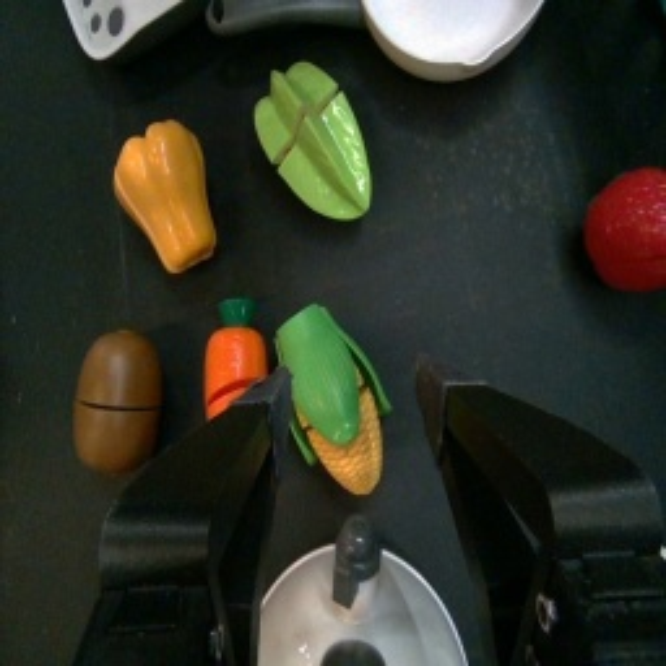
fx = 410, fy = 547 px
| camera-to-surface at [316, 456] distance (mm) | 218 |
| which farther the surface at [9, 240] or the carrot seen at [235, 360] | surface at [9, 240] |
| the corn seen at [334, 401] distance to camera (mm) | 199 |
